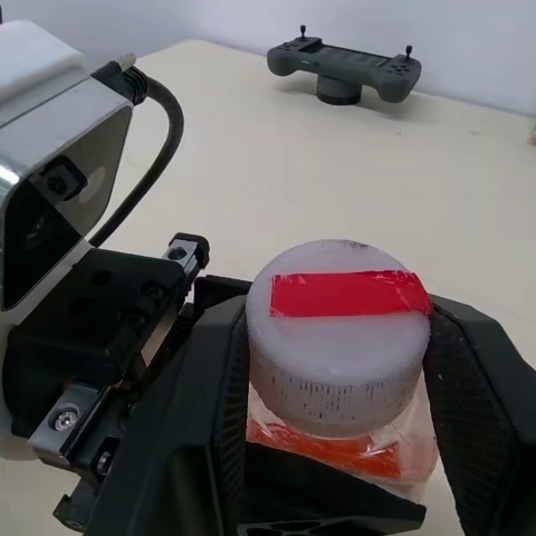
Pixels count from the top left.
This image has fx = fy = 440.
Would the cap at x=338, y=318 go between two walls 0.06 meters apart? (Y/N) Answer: Y.
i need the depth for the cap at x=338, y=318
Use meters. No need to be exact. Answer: About 0.09 meters.
